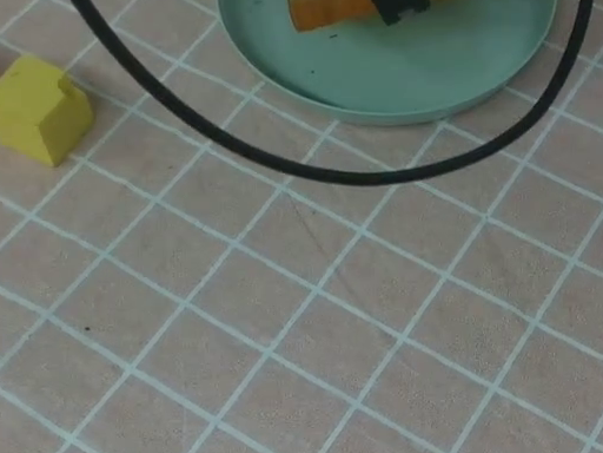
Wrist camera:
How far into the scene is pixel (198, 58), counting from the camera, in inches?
about 23.4 inches
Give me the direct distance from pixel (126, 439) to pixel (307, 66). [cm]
about 22.6 centimeters
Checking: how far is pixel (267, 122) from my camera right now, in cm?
about 56.5 centimeters
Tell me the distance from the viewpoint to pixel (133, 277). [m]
about 0.517 meters
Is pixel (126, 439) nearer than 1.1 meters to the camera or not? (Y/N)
Y
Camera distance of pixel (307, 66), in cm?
about 58.1 centimeters
